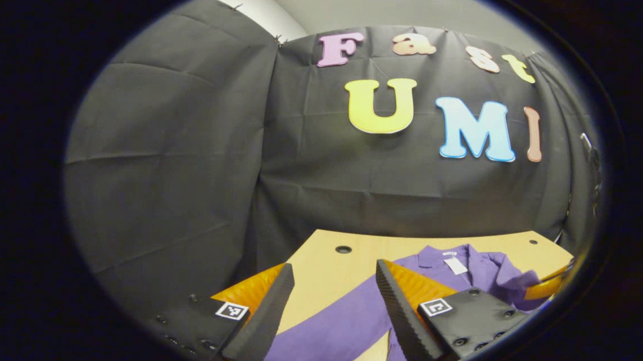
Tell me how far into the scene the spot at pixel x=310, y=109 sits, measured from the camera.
96.2 centimeters or so.
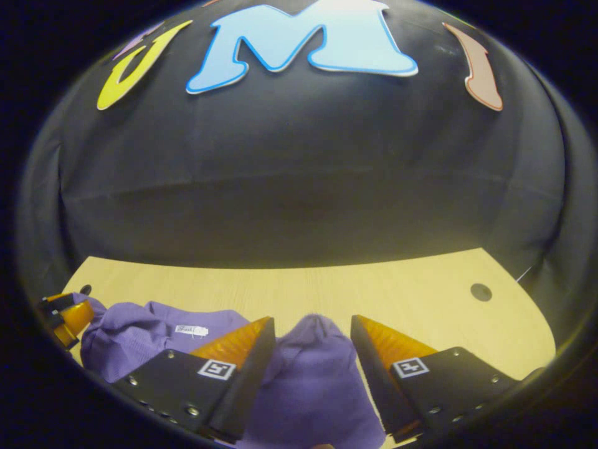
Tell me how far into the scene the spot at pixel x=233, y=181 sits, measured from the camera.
28.2 centimeters or so.
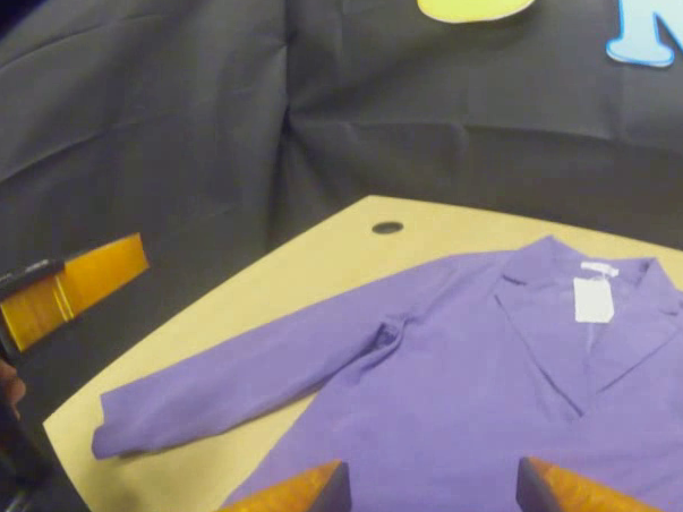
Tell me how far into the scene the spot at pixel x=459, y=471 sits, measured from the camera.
20.0 centimeters or so.
